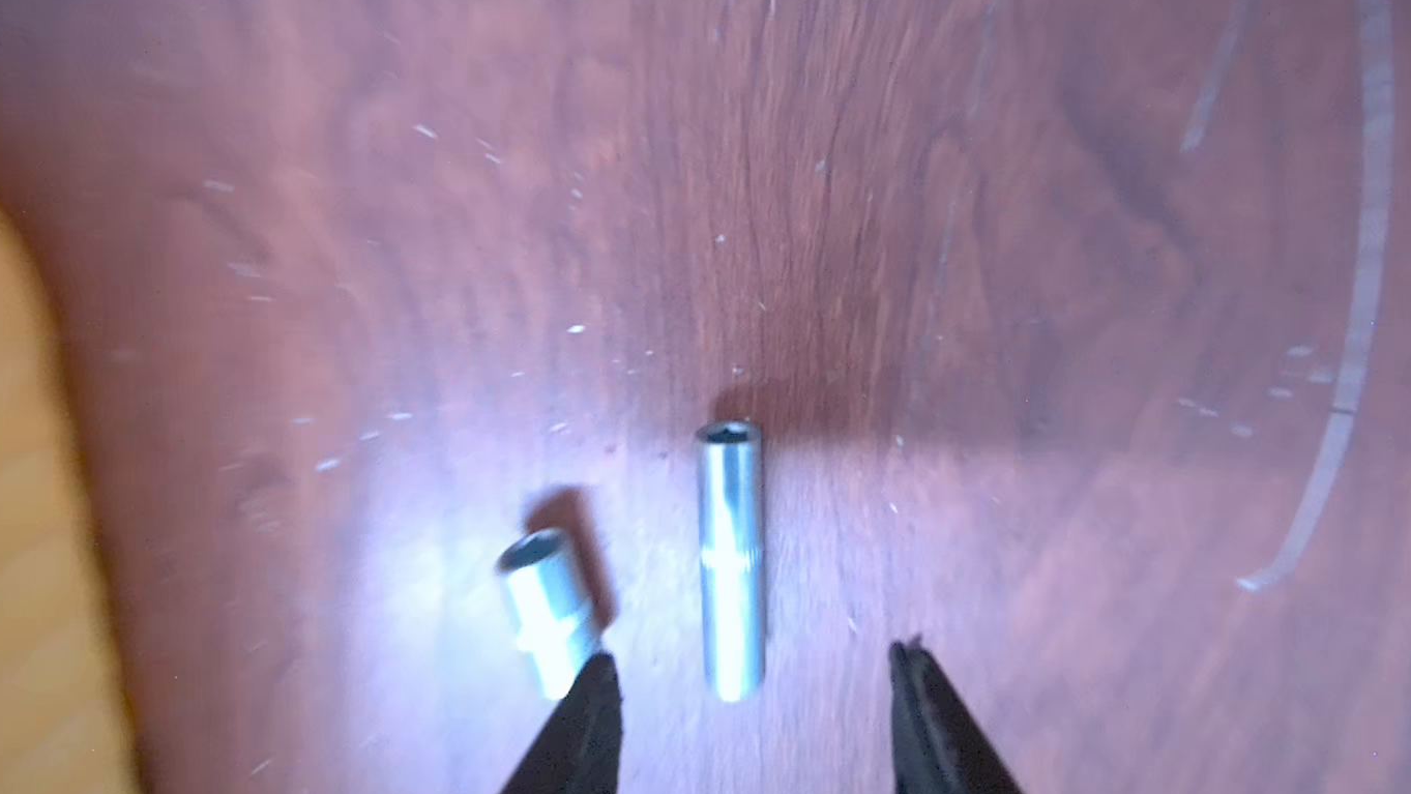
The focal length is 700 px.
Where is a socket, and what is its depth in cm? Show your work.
Location: (731, 561)
Opposite edges: (730, 421), (734, 702)
Apparent span = √((734 - 730)² + (702 - 421)²) = 281 px
Physical span ≈ 5.2 cm
Depth = focal length · physical span / apparent span = 700 · 5.2 / 281 = 13.0 cm
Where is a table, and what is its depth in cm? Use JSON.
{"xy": [1096, 229], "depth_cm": 12.1}
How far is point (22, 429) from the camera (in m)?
0.12
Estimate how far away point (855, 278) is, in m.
0.12
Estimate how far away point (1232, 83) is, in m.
0.12
